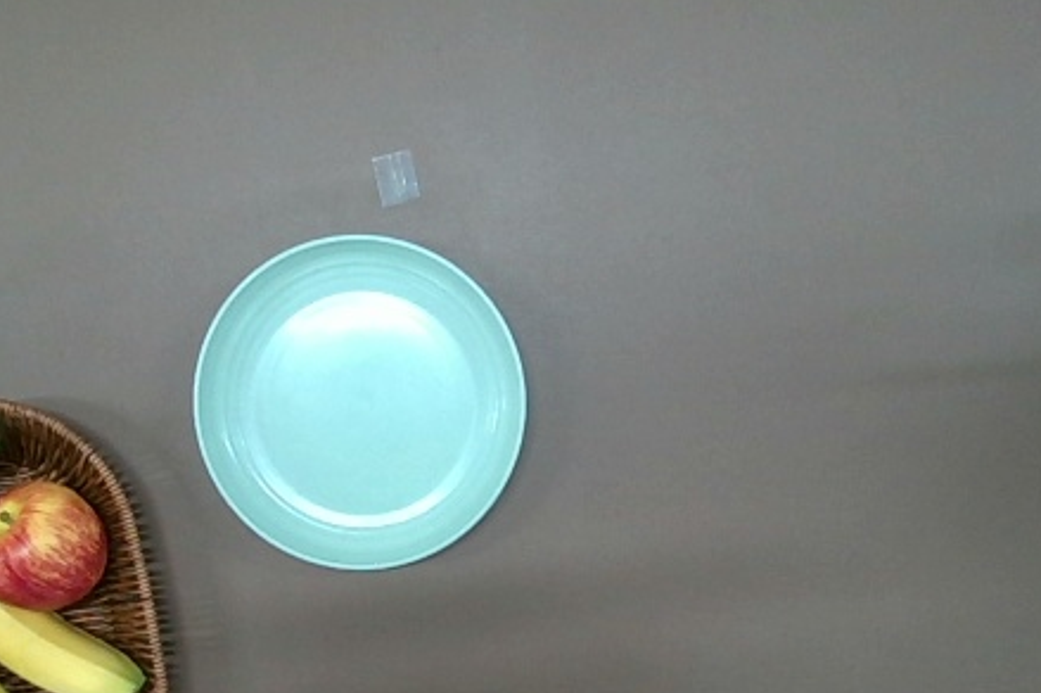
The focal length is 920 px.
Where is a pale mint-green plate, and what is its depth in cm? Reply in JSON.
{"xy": [361, 402], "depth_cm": 56.3}
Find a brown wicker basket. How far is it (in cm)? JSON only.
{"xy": [124, 592], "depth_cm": 56.6}
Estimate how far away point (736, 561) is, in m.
0.564
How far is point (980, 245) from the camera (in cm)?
54.0
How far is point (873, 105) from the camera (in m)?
0.536
